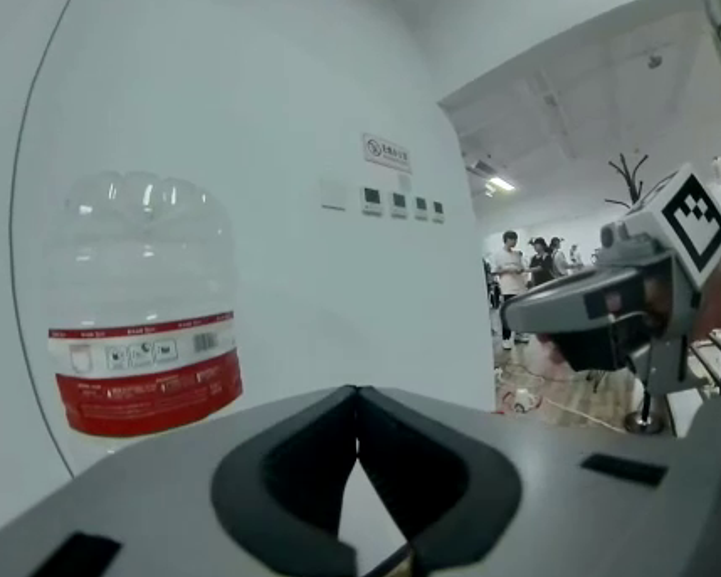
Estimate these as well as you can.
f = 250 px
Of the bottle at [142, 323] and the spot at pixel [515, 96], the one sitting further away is the spot at pixel [515, 96].
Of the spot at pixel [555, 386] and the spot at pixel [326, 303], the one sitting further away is the spot at pixel [555, 386].
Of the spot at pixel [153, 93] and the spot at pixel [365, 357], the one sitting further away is the spot at pixel [365, 357].
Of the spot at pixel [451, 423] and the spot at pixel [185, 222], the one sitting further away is the spot at pixel [185, 222].
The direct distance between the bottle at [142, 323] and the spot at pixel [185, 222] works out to 11 centimetres.
